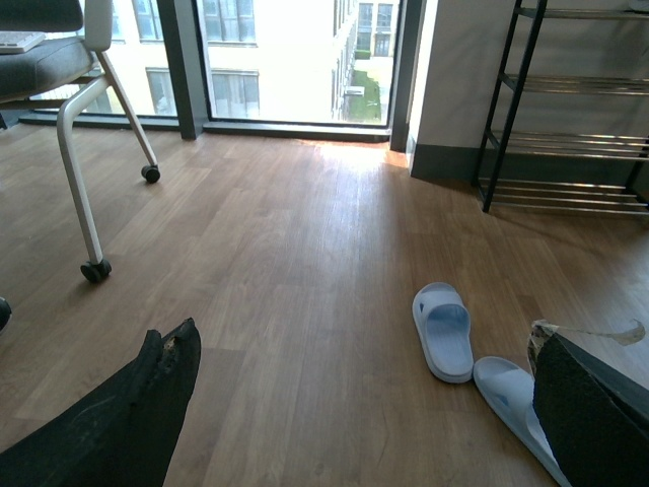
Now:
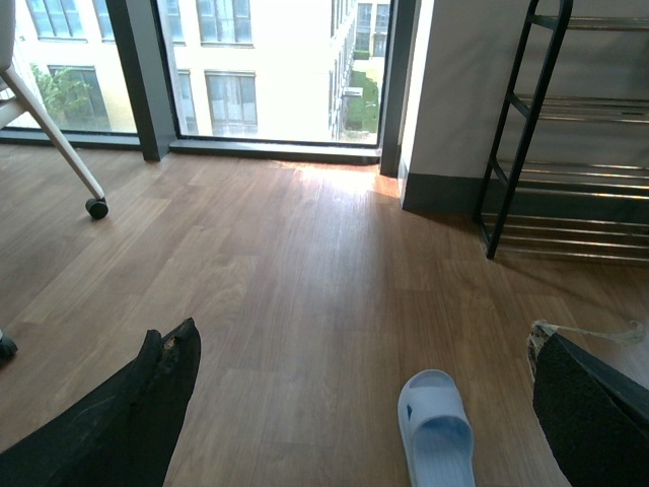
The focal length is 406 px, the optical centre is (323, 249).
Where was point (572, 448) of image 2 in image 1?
on the gripper
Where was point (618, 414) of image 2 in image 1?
on the gripper
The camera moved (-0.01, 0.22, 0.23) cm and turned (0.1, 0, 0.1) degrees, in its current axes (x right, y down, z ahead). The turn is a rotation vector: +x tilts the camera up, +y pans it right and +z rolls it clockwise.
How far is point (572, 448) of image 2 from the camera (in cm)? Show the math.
Match in image 1: it moves with the camera, so can't triangulate
Estimated depth ≈ 8.2 cm
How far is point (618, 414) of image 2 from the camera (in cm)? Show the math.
Match in image 1: it moves with the camera, so can't triangulate
Estimated depth ≈ 7.2 cm
